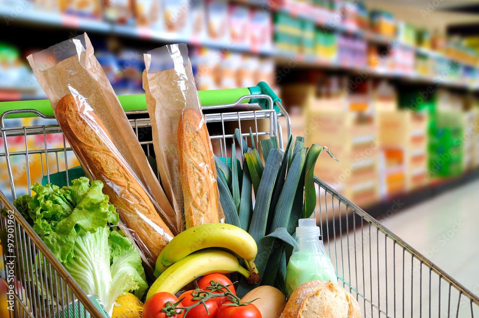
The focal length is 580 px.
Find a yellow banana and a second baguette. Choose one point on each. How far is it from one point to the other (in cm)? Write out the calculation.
Yellow banana: pixel (198, 269), depth ≈ 99.2 cm
Second baguette: pixel (113, 176), depth ≈ 106.3 cm
Difference in the image plane ≈ 22.5 cm
Depth difference = 106.3 - 99.2 = 7.1 cm
Straight-line distance = sqrt(difference in the image plane^2 + depth difference^2) = sqrt(22.5^2 + 7.1^2) = 23.6 cm
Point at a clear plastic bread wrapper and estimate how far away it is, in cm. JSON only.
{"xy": [106, 141], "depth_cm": 107.8}
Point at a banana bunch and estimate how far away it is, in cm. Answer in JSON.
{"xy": [204, 256], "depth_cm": 100.6}
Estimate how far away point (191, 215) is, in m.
1.08
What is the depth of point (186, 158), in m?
1.11
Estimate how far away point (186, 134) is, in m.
1.12
